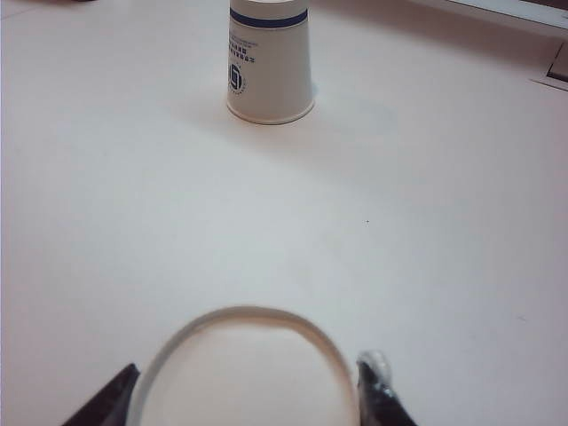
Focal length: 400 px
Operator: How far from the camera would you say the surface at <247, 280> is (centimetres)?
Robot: 21.9cm.
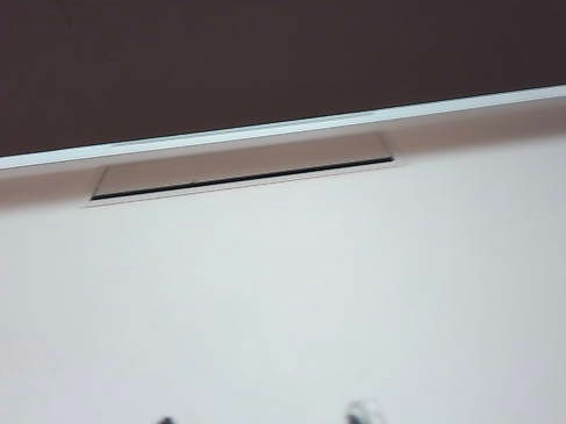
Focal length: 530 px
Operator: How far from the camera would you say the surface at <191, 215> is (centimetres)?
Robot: 59.3cm.
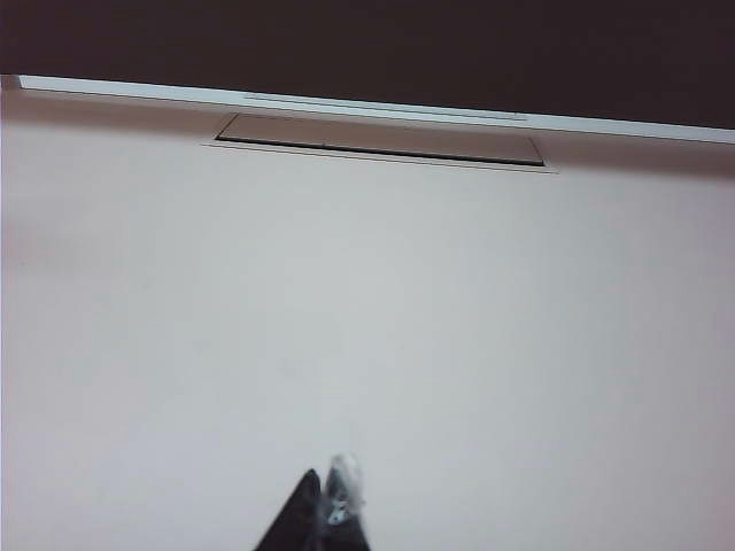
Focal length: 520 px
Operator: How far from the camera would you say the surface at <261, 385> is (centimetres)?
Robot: 29.2cm.
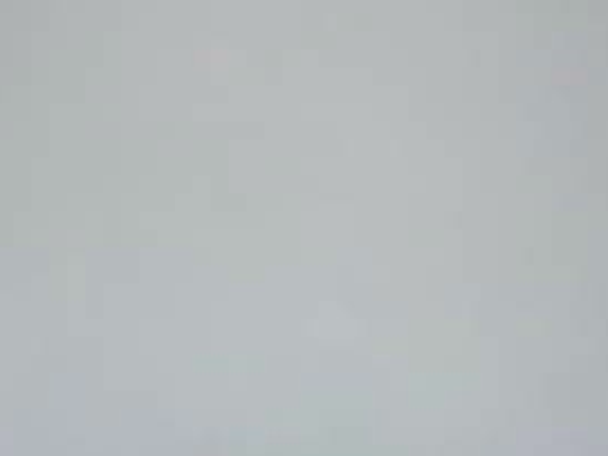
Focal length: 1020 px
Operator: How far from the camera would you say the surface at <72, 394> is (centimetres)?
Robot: 25.4cm.
